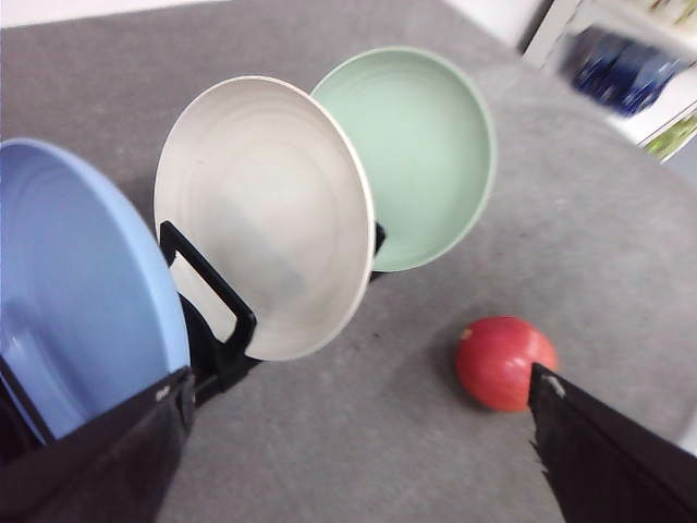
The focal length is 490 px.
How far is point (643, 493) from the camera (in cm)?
8.1
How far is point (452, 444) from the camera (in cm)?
43.1
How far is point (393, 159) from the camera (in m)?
0.479
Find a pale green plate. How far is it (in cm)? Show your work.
Location: (415, 120)
Endpoints: (380, 49), (450, 246)
Size in the image = √((450 − 380)² + (246 − 49)²) = 209 px
Actual size ≈ 19.4 cm
Distance = focal length × actual size ÷ size in the image = 490 × 19.4 ÷ 209 = 45.5 cm
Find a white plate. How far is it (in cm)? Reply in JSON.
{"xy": [263, 184], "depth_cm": 40.3}
